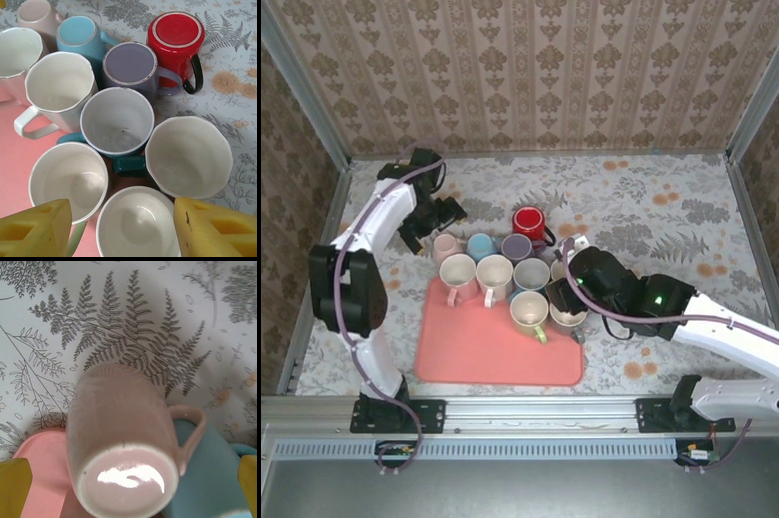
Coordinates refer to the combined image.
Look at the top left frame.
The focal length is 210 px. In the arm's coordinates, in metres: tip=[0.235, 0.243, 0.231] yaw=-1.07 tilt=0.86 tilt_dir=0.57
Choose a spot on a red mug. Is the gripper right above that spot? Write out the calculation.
Red mug: at (175, 37)
Where the gripper would land: (132, 215)
Gap right in the image ≈ 0.071 m
Gap up in the image ≈ 0.230 m
Image right, in the arm's axes = (cos(yaw), sin(yaw)) = (cos(-1.07), sin(-1.07)) = (0.480, -0.877)
Image up, in the arm's axes = (-sin(yaw), cos(yaw)) = (0.877, 0.480)
Move = gap right × image right + gap up × image up = 0.071 × (0.480, -0.877) + 0.230 × (0.877, 0.480) = (0.236, 0.048) m
Goal = tip + move = (0.235, 0.243) + (0.236, 0.048) = (0.471, 0.291) m
Distance to move = √(0.236² + 0.048²) = 0.241 m
Lined up (within 0.02 m)? 0.241 ≥ 0.02, so no
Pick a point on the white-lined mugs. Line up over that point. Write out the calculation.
White-lined mugs: at (117, 121)
Where the gripper would land: (132, 215)
Gap right in the image ≈ -0.017 m
Gap up in the image ≈ 0.125 m
Image right, in the arm's axes = (cos(yaw), sin(yaw)) = (cos(-1.07), sin(-1.07)) = (0.480, -0.877)
Image up, in the arm's axes = (-sin(yaw), cos(yaw)) = (0.877, 0.480)
Move = gap right × image right + gap up × image up = -0.017 × (0.480, -0.877) + 0.125 × (0.877, 0.480) = (0.101, 0.075) m
Goal = tip + move = (0.235, 0.243) + (0.101, 0.075) = (0.336, 0.318) m
Distance to move = √(0.101² + 0.075²) = 0.126 m
Lined up before the move (within 0.02 m)? 0.126 ≥ 0.02, so no
